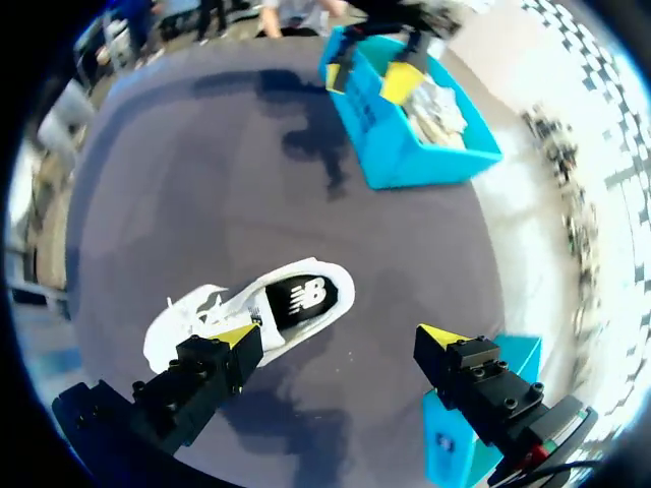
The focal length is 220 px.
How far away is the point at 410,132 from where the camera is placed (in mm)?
234

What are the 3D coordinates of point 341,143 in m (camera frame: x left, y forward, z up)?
(-0.003, 0.360, 0.195)

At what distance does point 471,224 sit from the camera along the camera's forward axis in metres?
0.440

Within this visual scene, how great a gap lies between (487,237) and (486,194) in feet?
0.493

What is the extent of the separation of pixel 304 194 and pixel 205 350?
0.936ft

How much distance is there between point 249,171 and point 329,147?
0.145 m

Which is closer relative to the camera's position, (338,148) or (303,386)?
(303,386)

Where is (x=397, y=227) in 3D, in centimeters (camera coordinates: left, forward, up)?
(-10.0, 36.3, 4.0)

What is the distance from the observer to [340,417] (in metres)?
0.271

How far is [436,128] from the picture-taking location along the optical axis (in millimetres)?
379

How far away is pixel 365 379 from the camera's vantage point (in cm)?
29.7

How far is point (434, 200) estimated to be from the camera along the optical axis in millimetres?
409

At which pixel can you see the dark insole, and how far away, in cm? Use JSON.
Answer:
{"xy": [300, 297], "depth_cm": 25.5}

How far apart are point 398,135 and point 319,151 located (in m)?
0.145

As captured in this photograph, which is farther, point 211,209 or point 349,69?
point 211,209

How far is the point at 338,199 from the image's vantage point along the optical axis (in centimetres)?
33.7

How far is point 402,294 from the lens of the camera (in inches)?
13.51

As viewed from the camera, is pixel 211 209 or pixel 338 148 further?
pixel 338 148
